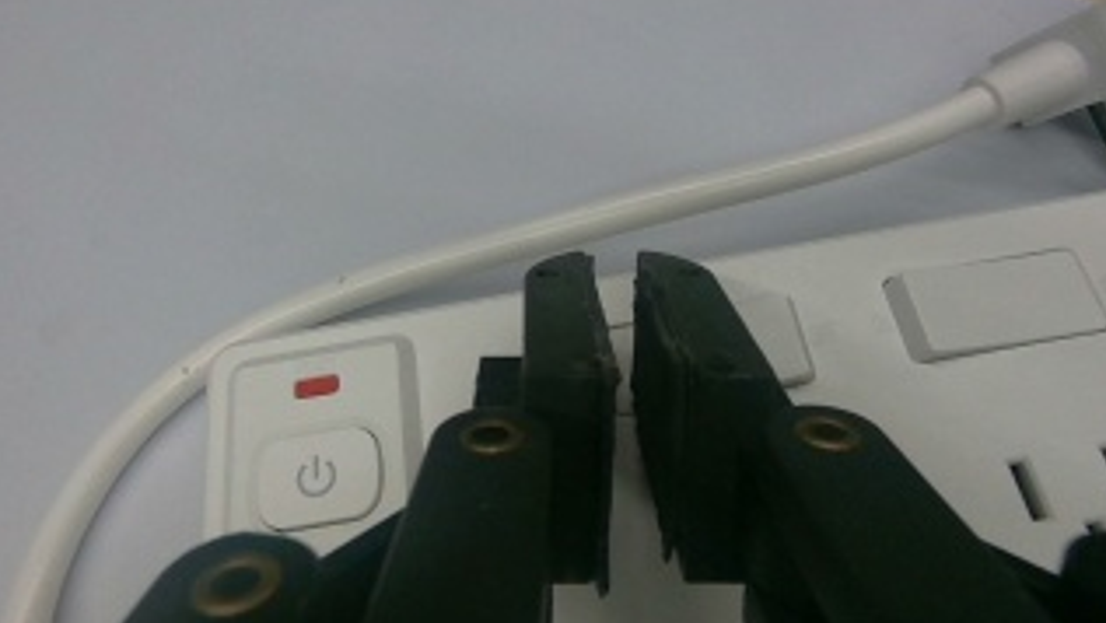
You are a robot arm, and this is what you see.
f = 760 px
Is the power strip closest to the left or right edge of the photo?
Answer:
Right.
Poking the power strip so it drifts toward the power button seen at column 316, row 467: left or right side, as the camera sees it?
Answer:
Right.
